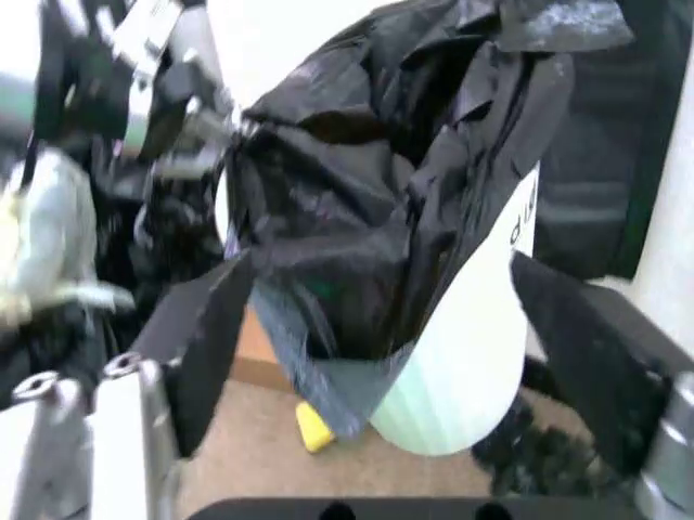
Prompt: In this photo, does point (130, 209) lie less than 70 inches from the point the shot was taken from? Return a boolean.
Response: true

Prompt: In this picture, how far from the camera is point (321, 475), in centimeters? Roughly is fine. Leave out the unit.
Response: 56

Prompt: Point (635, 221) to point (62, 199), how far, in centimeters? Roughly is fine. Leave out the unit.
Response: 98

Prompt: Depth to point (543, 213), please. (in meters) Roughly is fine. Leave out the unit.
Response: 0.42

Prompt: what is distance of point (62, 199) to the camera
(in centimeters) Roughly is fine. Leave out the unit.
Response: 73

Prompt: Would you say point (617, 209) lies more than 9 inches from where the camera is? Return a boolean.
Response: true

